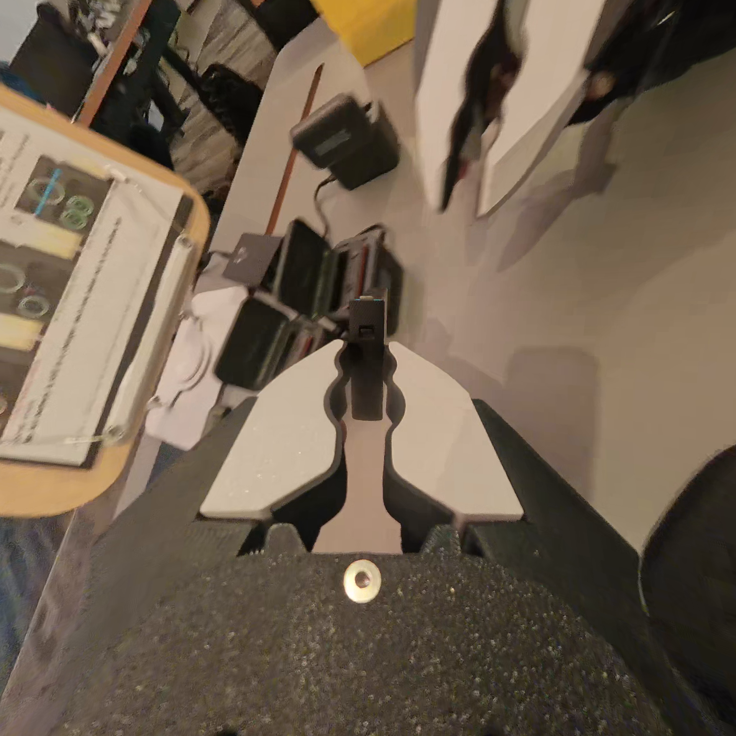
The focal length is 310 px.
> For the log: distance between the spot at (532, 195) and the spot at (558, 353)? In inches, please.
5.1 inches
> More than 3 inches between the camera and the spot at (459, 630)?
No
> Is the spot at (522, 193) farther from the camera than the spot at (558, 353), or is it the other way around?
The spot at (522, 193)
> What's the depth to the spot at (623, 536)? In inches, please.
6.2 inches
> Range to the spot at (575, 66)? In inches, please.
4.5 inches
